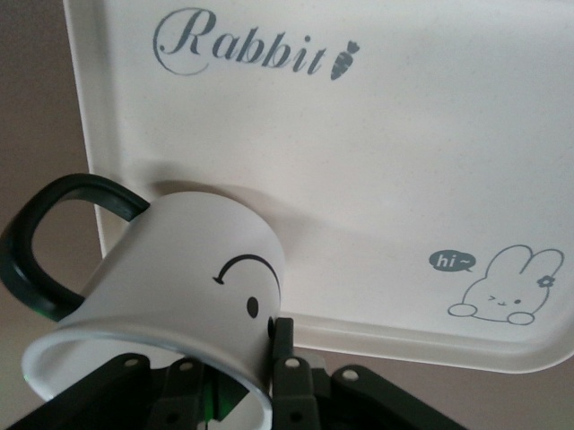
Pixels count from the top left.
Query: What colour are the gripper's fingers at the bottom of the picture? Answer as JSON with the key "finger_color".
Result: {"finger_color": "black"}
Query: Please report the distance between the lens and the spot at (471, 392). I need it in centimetres. Roughly is fine.
Result: 27
Query: Check whether the distance from the camera to the spot at (186, 50) is below 22 cm.
Result: Yes
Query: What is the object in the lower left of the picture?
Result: It is a white mug with a dark handle and a simple face drawn on its side.
Query: What depth does the camera see the cup at (188, 287) at? I need it in centimetres. Roughly is fine.
Result: 12
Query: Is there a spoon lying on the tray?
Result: No, there isn't.
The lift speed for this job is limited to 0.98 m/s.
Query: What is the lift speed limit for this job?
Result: 0.98 m/s
